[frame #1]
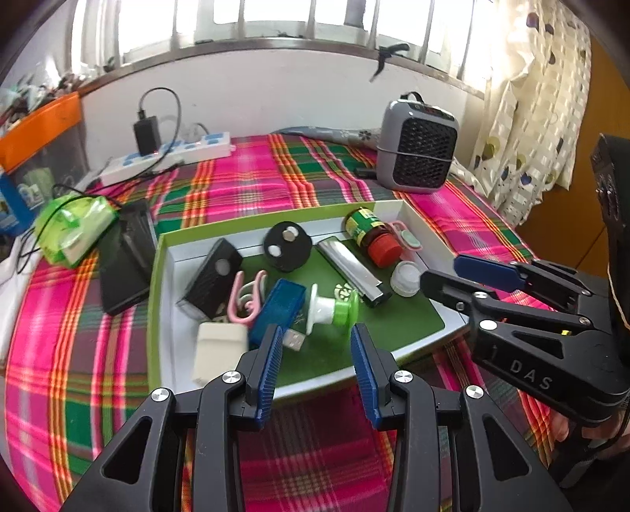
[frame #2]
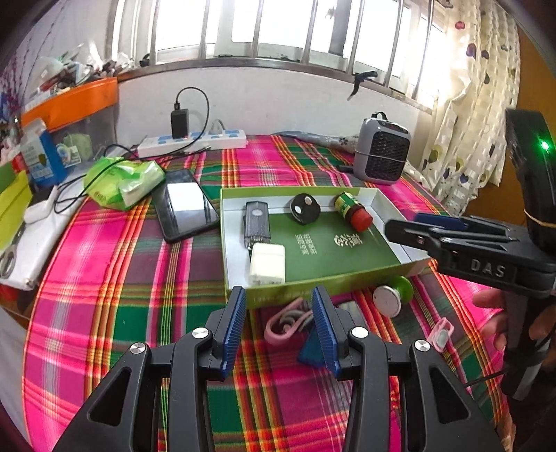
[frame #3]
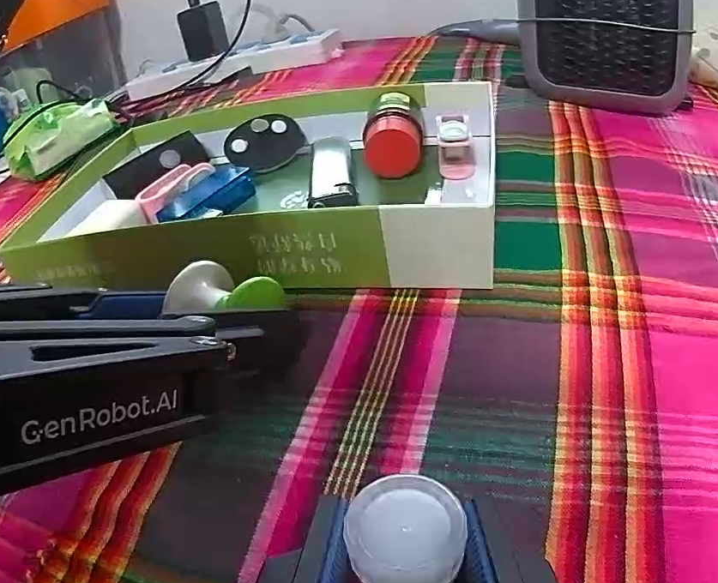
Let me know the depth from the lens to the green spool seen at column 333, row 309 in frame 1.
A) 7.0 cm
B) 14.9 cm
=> B
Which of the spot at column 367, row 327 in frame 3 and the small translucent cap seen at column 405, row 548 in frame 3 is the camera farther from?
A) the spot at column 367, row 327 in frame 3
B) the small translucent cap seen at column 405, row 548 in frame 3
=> A
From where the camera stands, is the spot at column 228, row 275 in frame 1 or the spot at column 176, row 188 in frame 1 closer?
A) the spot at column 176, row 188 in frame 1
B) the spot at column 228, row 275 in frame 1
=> B
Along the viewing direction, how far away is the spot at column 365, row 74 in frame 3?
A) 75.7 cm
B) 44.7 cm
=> B
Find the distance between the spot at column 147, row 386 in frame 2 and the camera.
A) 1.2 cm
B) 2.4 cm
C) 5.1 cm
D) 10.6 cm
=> C
